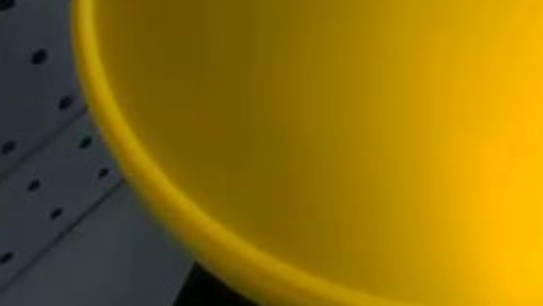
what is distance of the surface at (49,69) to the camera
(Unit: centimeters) 23.0
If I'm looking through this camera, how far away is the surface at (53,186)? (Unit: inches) 10.2
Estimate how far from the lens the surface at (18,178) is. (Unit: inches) 9.6
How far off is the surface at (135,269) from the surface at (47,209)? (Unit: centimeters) 4.2
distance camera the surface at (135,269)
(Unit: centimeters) 26.4
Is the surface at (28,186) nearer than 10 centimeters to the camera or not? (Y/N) N
